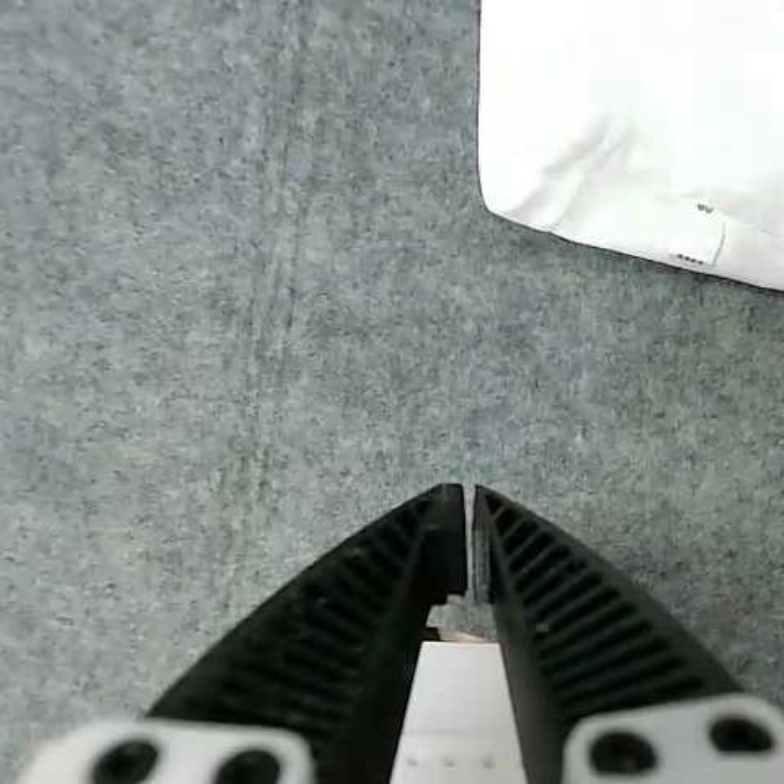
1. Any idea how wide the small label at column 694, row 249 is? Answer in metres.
Around 0.016 m.
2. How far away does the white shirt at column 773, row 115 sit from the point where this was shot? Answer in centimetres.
Around 20.7 cm.
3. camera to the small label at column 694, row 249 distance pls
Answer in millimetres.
Around 215 mm.
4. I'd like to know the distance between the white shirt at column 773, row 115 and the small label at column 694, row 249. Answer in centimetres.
Around 4.1 cm.
